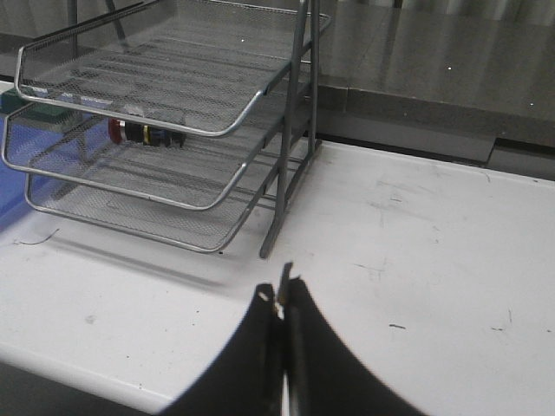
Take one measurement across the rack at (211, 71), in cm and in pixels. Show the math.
Real size: about 35.5 cm
Opposite edges: (27, 104), (314, 131)
Apparent size = sqrt((314 - 27)^2 + (131 - 104)^2) = 288 px
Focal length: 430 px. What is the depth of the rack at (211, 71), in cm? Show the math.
Depth = focal length * real size / apparent size = 430 * 35.5 / 288 = 53.0 cm
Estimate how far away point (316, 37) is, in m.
0.50
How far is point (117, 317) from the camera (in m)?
0.40
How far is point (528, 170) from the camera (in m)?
0.64
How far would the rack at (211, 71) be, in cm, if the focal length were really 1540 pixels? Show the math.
Depth = focal length * real size / apparent size = 1540 * 35.5 / 288 = 189.8 cm
